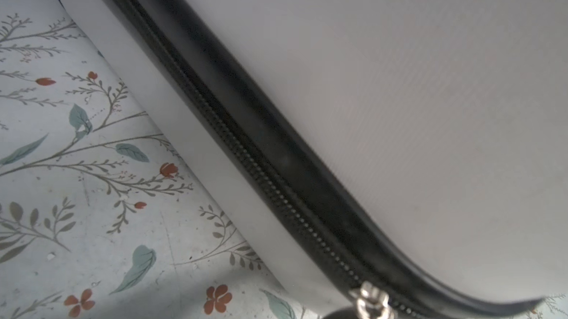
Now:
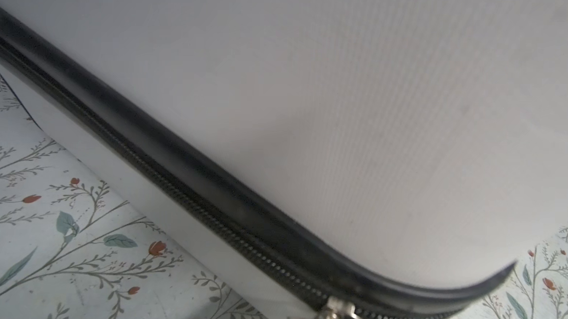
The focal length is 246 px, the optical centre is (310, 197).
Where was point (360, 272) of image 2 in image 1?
[403, 258]
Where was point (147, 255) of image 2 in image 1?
[157, 174]
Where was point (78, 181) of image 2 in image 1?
[96, 76]
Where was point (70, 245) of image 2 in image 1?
[82, 142]
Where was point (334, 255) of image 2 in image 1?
[380, 234]
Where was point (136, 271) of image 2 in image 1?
[145, 186]
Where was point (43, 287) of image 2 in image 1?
[50, 177]
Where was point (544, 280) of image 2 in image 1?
hidden
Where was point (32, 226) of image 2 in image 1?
[44, 111]
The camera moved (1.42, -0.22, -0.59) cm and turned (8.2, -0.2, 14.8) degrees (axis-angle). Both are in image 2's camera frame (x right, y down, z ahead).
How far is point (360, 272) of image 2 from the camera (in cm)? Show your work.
Same point in image 1: (403, 258)
Lens distortion: small
Without the rotation = (403, 258) rotated by (-8.2, 0.2, -14.8) degrees = (425, 269)
Parallax in x = 425 - 360 = 65 px
Pixels from centre = 425 - 310 = 115 px
Depth = (focal length * move right - pixels from centre * move ahead) / parallax = (246 * 1.42 - 115 * (-0.59)) / 65 = (349.32 - (-67.85)) / 65 = 417.17 / 65 = 6.4 cm
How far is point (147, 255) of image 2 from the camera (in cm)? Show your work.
Same point in image 1: (157, 174)
Lens distortion: small
Without the rotation = (157, 174) rotated by (-8.2, 0.2, -14.8) degrees = (161, 249)
Parallax in x = 161 - 147 = 14 px
Pixels from centre = 161 - 310 = -149 px
Depth = (focal length * move right - pixels from centre * move ahead) / parallax = (246 * 1.42 - (-149) * (-0.59)) / 14 = (349.32 - 87.91) / 14 = 261.41 / 14 = 18.7 cm
